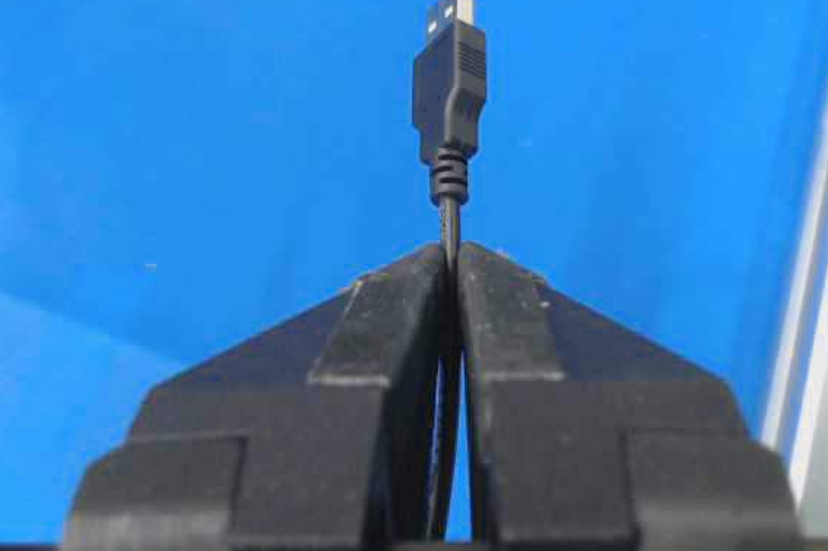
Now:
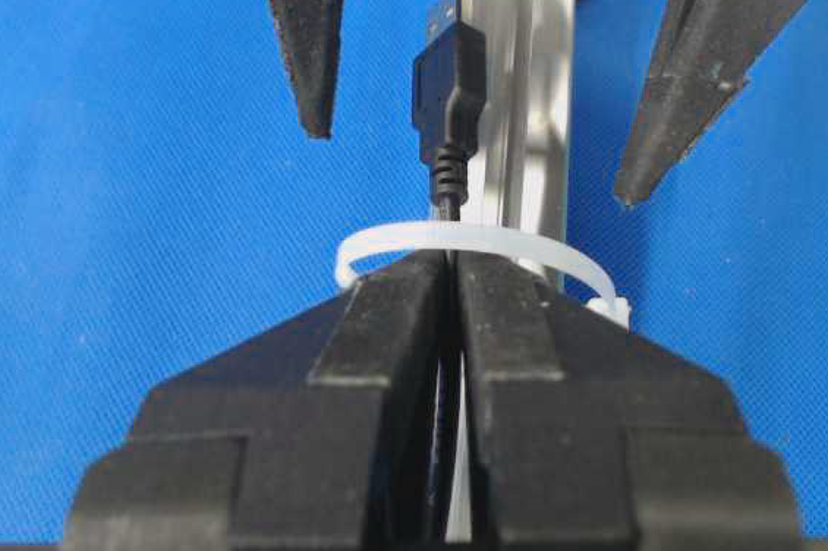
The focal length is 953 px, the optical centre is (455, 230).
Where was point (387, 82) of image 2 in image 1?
out of view
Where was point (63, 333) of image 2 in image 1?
[505, 125]
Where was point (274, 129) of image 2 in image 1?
out of view
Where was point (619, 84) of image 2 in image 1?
out of view
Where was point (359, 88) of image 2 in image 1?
out of view
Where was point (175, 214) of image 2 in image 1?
[601, 47]
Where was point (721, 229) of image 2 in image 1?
out of view
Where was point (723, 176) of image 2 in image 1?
out of view
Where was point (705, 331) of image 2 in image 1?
out of view
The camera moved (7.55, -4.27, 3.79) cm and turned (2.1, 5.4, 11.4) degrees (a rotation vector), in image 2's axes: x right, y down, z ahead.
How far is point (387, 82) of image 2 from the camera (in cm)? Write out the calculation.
In image 1: out of view, so can't triangulate
Depth by eye: about 25.8 cm
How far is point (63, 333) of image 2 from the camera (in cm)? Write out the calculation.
In image 1: (505, 125)
Lens distortion: small
With the camera's turn undone = (505, 125) rotated by (-2.1, -5.4, -11.4) degrees = (397, 161)
Parallax in x = 397 - 63 = 334 px
Pixels from centre = 397 - 455 = -58 px
Depth = (focal length * move right - pixels from centre * move ahead) / parallax = (953 * 7.55 - (-58) * 3.79) / 334 = (7195.15 - (-219.82)) / 334 = 7414.97 / 334 = 22.2 cm
